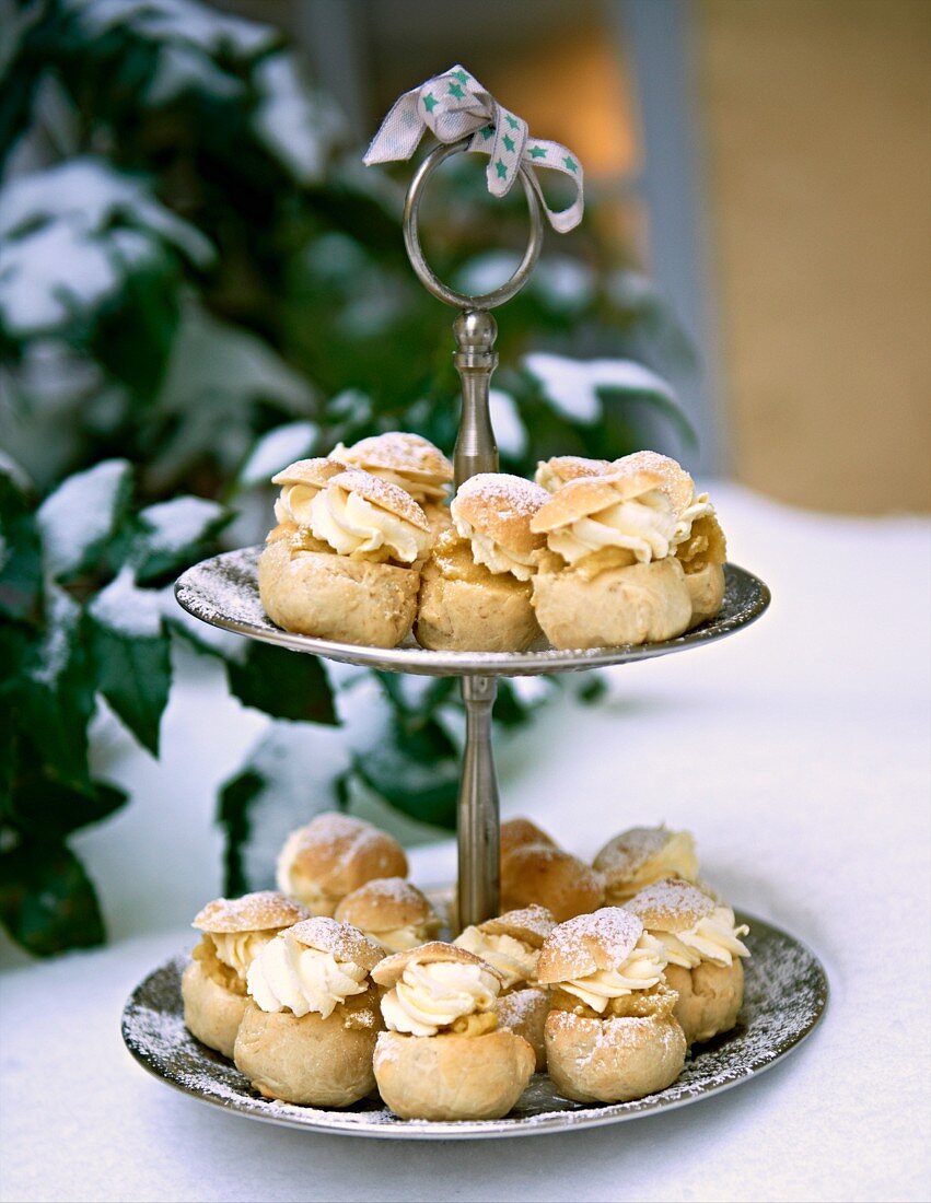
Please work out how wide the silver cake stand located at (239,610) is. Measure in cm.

I'd put it at 28.0 centimetres.

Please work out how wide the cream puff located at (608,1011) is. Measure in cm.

I'd put it at 4.7 centimetres.

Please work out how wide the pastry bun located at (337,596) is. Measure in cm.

I'd put it at 5.7 centimetres.

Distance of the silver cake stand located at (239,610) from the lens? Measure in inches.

It's 32.0 inches away.

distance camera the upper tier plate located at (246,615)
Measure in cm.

80.6 centimetres.

